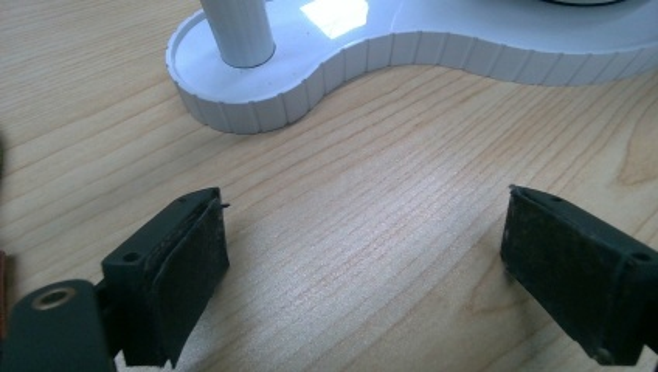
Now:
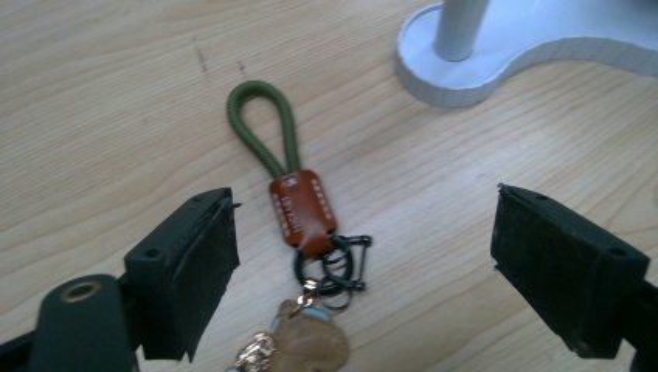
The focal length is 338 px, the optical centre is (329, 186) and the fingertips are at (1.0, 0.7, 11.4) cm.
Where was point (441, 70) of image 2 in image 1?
[225, 80]
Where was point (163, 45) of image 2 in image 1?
out of view
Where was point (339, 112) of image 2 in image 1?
[84, 149]
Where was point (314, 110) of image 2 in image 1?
[45, 149]
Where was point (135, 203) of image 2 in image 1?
out of view
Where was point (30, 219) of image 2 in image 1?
out of view
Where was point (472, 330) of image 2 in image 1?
out of view
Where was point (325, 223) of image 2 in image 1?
out of view
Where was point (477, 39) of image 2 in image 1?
[271, 35]
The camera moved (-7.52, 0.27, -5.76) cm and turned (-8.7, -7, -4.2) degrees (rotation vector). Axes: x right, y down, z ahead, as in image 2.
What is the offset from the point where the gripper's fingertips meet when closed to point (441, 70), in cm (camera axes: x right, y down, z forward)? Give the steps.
Match in image 1: (225, 80)
Lens distortion: small
Without the rotation = (225, 80) rotated by (8.7, 7, 4.2) degrees = (274, 18)
Shift in x = 274 - 441 = -167 px
Pixels from centre = 274 - 329 = -55 px
Depth = (focal length · move right - pixels from centre · move ahead) / shift = (338 · (-7.52) - (-55) · (-5.76)) / (-167) = (-2541.76 - 316.8) / (-167) = -2858.56 / (-167) = 17.1 cm
Right of the camera = (x - centre x) · depth / focal length = (441 - 329) · 17.1 / 338 = 5.7 cm
Down from the camera = (y - centre y) · depth / focal length = (70 - 186) · 17.1 / 338 = -5.9 cm
From the fingertips = (right, down, depth) - fingertips = (5.7, -5.9, 17.1) - (1.0, 0.7, 11.4) = (4.7, -6.6, 5.7) cm
Between the fingers? no
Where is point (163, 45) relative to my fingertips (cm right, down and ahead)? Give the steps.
Match in image 1: out of view, so can't triangulate
Estimated depth ≈ 20.9 cm
Right of the camera = (x - centre x) · depth / focal length = (163 - 329) · 20.9 / 338 = -10.3 cm
Down from the camera = (y - centre y) · depth / focal length = (45 - 186) · 20.9 / 338 = -8.7 cm
From the fingertips = (right, down, depth) - fingertips = (-10.3, -8.7, 20.9) - (1.0, 0.7, 11.4) = (-11.3, -9.4, 9.5) cm
Between the fingers? no
